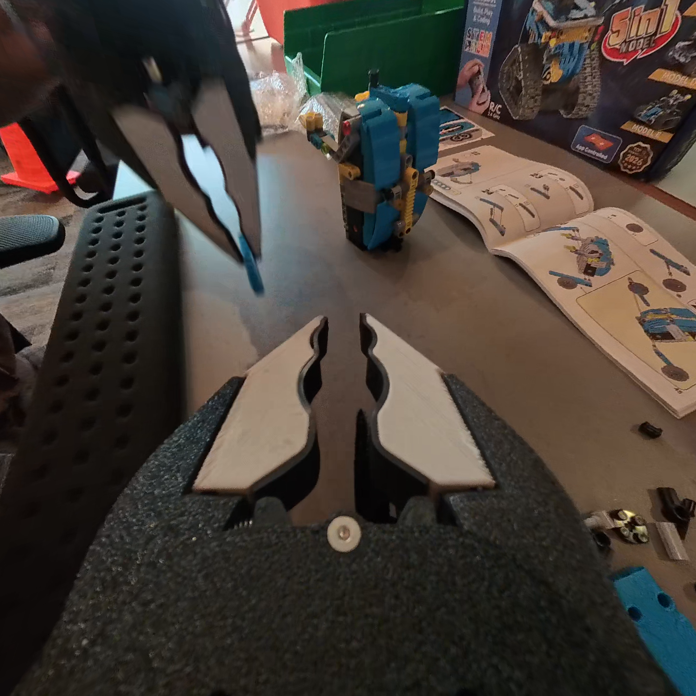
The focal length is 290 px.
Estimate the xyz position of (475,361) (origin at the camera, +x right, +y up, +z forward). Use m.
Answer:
(0.096, -0.010, 0.219)

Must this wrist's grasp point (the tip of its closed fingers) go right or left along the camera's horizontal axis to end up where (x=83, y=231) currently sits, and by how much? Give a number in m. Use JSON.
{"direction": "left", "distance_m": 0.281}

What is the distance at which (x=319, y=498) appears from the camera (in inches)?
6.88

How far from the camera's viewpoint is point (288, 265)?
294 millimetres

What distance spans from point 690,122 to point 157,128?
18.11 inches

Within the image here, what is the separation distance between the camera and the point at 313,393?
106mm

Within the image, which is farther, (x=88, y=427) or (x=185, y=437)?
(x=88, y=427)

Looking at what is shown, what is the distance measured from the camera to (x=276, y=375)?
94 millimetres

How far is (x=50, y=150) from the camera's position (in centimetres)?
89.5

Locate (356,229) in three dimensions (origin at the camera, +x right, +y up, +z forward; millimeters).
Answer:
(9, 115, 285)

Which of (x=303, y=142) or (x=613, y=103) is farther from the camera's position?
(x=303, y=142)

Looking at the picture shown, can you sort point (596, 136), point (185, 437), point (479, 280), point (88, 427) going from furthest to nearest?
point (596, 136) → point (479, 280) → point (88, 427) → point (185, 437)

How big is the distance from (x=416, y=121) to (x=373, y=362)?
0.204 metres

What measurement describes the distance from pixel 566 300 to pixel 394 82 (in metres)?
0.460

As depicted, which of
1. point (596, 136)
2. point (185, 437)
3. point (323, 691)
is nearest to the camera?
point (323, 691)

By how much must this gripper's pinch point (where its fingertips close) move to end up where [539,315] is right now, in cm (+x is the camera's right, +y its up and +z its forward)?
(15.7, 1.2, 8.7)

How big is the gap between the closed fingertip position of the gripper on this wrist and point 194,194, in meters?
0.133

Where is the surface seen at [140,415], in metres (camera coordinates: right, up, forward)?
(-0.135, -0.044, 0.190)

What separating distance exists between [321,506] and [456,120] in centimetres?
56.1

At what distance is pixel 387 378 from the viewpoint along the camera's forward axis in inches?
3.69

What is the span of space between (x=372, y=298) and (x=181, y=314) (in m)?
0.174

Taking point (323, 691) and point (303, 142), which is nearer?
point (323, 691)

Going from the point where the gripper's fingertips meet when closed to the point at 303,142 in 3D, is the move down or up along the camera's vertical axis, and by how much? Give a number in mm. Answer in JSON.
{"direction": "up", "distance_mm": 300}

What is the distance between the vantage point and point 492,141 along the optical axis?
0.410 metres

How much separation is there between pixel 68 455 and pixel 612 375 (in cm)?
35.9

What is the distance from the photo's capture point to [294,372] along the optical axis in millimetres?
96

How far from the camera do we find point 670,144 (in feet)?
0.974
